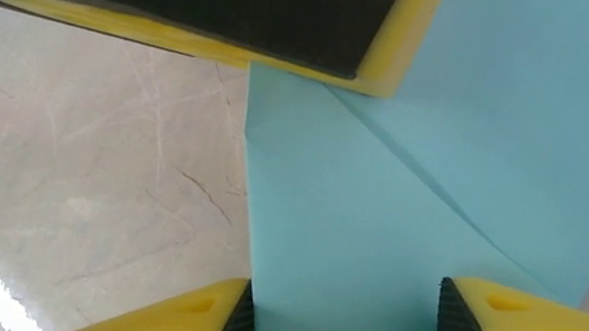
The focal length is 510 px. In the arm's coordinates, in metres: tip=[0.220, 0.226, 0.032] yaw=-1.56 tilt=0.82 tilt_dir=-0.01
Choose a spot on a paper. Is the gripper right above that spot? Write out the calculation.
Paper: at (581, 24)
Going straight down, the gripper lands at: (351, 304)
Gap right in the picture ≈ 0.062 m
Gap up in the picture ≈ 0.068 m
Picture right, in the arm's axes = (cos(yaw), sin(yaw)) = (cos(-1.56), sin(-1.56)) = (0.011, -1.000)
Picture up, in the arm's axes = (-sin(yaw), cos(yaw)) = (1.000, 0.011)
Move = gap right × picture right + gap up × picture up = 0.062 × (0.011, -1.000) + 0.068 × (1.000, 0.011) = (0.069, -0.061) m
New position = tip + move = (0.220, 0.226) + (0.069, -0.061) = (0.289, 0.165) m
Distance to move = √(0.069² + (-0.061)²) = 0.092 m
Lined up (within 0.02 m)? 0.092 ≥ 0.02, so no
